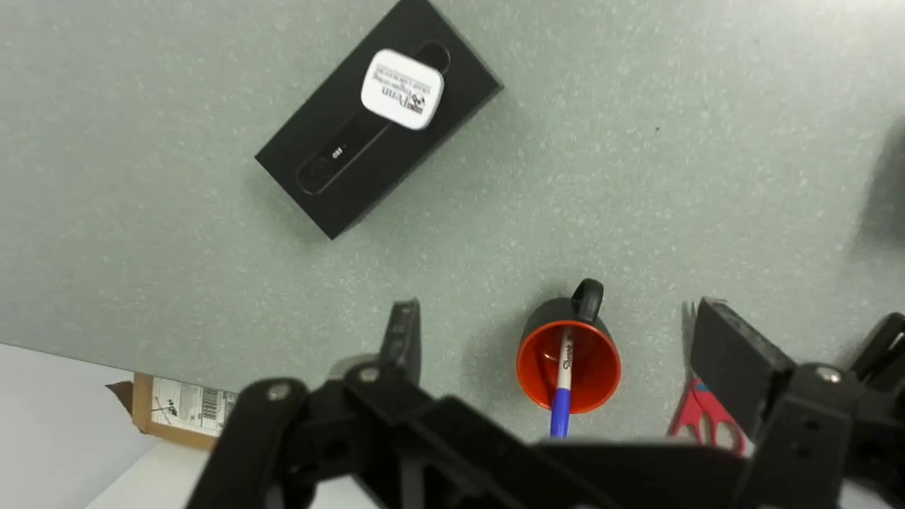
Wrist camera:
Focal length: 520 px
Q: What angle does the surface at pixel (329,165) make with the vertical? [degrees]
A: 86°
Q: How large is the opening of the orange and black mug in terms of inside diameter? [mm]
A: 83 mm
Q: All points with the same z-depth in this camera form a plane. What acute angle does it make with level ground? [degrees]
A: 19°
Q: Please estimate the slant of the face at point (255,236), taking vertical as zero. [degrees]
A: 90°
